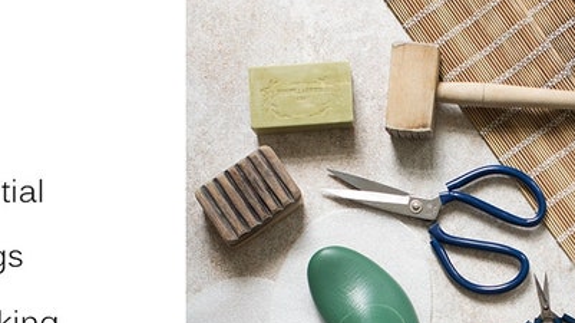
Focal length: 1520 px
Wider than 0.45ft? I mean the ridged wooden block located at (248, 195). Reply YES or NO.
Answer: NO.
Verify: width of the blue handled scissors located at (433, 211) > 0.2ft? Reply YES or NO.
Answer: YES.
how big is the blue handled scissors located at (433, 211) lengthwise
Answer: ~0.7ft.
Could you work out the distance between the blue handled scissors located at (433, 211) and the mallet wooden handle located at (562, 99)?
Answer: ~0.6ft.
